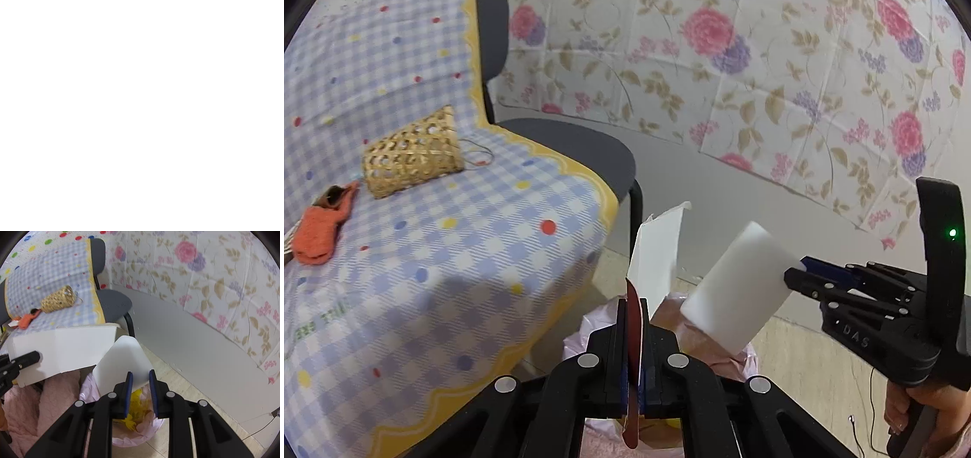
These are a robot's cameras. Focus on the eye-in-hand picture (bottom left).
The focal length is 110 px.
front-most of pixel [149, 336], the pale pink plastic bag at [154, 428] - The pale pink plastic bag at [154, 428]
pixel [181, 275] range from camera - 35.7 centimeters
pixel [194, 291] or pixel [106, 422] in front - Pixel [106, 422]
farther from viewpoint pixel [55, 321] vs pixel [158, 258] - Pixel [158, 258]
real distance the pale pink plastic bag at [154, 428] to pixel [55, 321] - 43.2 centimeters
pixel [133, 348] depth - 13.0 centimeters
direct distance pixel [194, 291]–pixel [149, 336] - 45.1 centimeters
